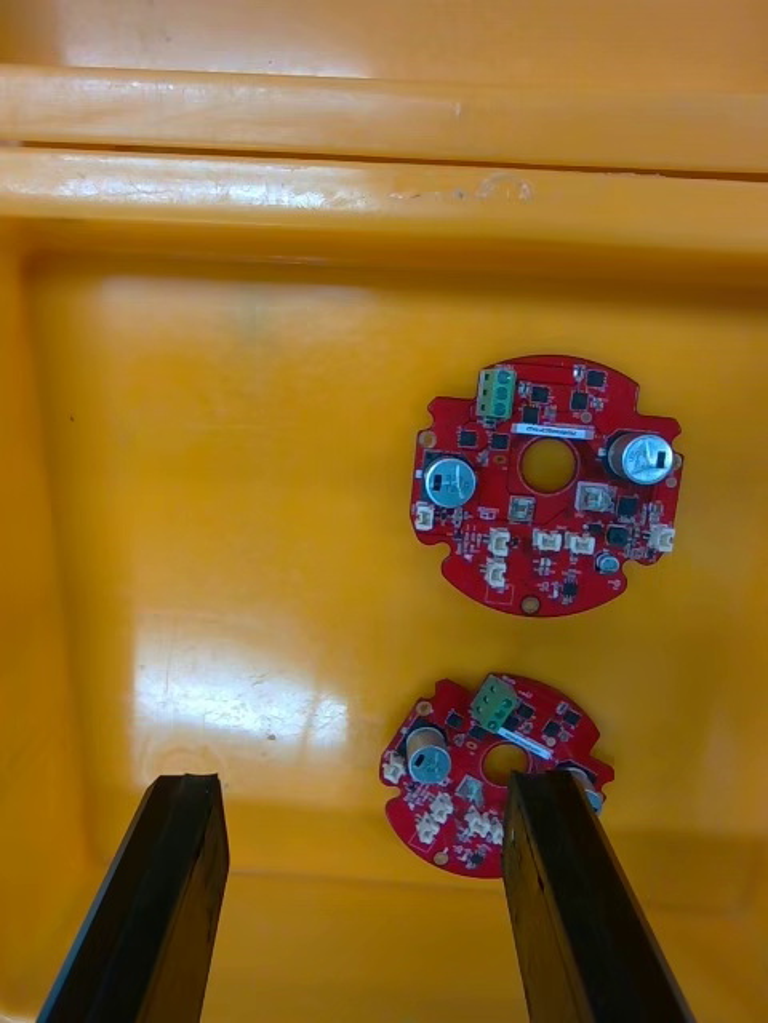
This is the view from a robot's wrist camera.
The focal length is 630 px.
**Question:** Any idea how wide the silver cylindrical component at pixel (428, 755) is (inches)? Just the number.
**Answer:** 0.6

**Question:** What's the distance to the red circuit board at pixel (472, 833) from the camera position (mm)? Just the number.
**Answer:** 256

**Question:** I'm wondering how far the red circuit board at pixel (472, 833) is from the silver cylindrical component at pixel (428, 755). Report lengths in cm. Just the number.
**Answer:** 5.1

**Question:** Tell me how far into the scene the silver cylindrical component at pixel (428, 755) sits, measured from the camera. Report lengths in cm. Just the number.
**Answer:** 23.4

